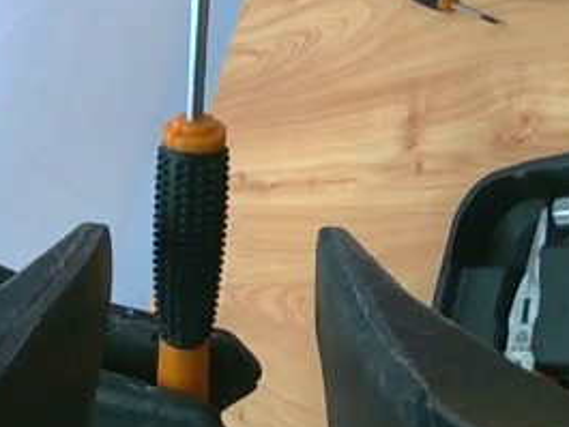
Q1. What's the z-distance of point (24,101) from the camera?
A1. 29.6 inches.

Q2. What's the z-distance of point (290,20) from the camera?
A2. 27.3 inches.

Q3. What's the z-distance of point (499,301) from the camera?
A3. 14.3 inches.

